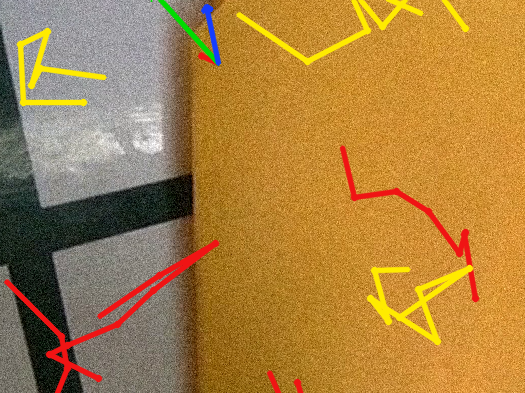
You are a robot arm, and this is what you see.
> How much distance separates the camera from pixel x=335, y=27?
8.7 cm.
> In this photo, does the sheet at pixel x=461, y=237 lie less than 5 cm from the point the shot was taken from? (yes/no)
No.
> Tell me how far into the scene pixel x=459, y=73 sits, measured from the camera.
9.9 cm.
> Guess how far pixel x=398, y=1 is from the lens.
9.3 cm.
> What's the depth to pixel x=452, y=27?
9.8 cm.
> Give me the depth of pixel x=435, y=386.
9.8 cm.
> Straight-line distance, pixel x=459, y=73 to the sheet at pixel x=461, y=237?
2.0 cm.
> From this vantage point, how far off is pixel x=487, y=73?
10.2 cm.
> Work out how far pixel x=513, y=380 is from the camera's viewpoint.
10.8 cm.
